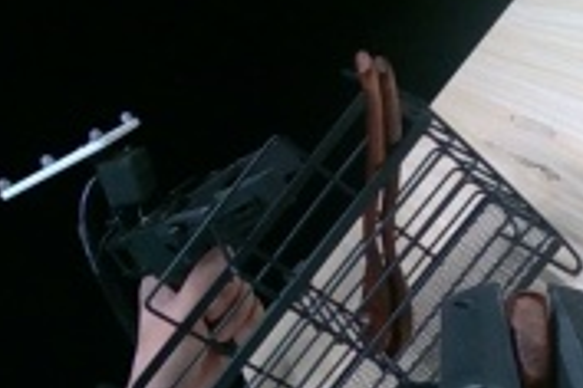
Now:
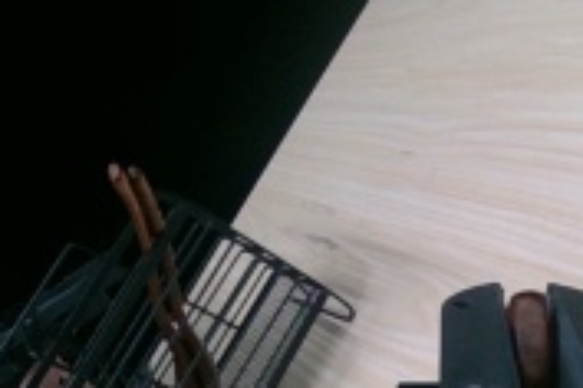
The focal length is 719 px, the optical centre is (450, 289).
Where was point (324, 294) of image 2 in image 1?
[550, 236]
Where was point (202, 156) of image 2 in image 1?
[365, 37]
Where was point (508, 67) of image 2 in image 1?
out of view
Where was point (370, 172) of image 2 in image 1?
out of view
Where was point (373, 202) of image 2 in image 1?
out of view
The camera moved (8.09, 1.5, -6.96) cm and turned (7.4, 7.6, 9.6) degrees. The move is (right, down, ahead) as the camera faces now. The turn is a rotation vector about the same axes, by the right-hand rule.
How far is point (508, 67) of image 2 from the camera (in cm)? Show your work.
In image 1: out of view, so can't triangulate
Estimated depth ≈ 47.0 cm
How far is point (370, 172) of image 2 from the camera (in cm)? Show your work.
In image 1: out of view, so can't triangulate
Estimated depth ≈ 53.4 cm
